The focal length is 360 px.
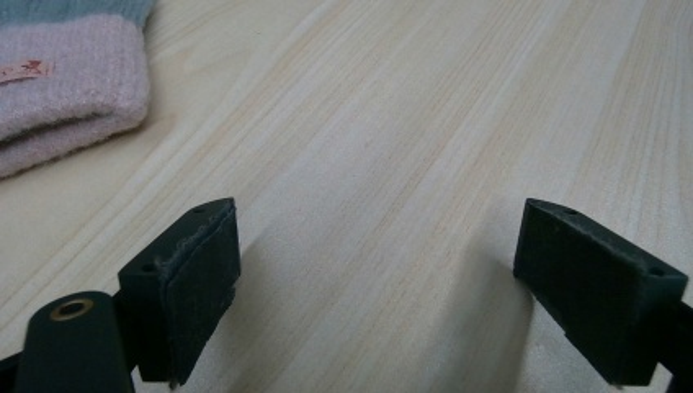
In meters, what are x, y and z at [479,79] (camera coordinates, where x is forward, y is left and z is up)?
(0.139, -0.052, 0.046)

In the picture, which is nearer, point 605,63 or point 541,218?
point 541,218

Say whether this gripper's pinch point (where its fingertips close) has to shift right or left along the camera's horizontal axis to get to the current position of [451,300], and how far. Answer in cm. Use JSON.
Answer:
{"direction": "right", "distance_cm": 2.0}

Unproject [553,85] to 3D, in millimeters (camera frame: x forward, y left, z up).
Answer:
(137, -80, 43)

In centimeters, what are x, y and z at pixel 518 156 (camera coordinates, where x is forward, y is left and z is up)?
(12.2, -5.9, 1.4)

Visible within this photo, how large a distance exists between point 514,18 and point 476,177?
3.47 inches

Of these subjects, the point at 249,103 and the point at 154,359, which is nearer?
the point at 154,359

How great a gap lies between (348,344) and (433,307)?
0.084ft

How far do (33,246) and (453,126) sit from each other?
14.0cm

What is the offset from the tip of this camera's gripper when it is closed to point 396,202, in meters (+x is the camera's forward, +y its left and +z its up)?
(0.000, -0.006, 0.006)

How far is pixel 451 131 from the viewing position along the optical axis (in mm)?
127

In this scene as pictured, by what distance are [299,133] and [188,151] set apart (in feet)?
0.127

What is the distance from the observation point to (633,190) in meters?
0.115

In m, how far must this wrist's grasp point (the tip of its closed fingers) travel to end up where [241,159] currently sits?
0.050

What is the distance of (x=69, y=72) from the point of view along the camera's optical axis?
0.113 metres

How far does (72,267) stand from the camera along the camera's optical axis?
103mm

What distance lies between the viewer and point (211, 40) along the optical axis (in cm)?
14.9

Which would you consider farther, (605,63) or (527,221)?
(605,63)

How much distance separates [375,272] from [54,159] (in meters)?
0.115

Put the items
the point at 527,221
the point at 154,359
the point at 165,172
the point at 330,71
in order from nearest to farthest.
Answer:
the point at 154,359 → the point at 527,221 → the point at 165,172 → the point at 330,71

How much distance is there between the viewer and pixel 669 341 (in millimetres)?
60

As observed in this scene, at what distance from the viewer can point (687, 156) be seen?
0.399 ft

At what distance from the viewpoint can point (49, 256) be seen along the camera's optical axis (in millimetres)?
105

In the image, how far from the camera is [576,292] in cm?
7.2

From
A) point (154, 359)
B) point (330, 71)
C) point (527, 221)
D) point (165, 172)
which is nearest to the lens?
point (154, 359)

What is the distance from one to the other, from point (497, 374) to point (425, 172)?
6.2 centimetres

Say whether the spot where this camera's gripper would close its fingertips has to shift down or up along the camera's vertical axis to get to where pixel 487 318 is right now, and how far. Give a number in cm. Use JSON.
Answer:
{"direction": "down", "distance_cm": 2.6}
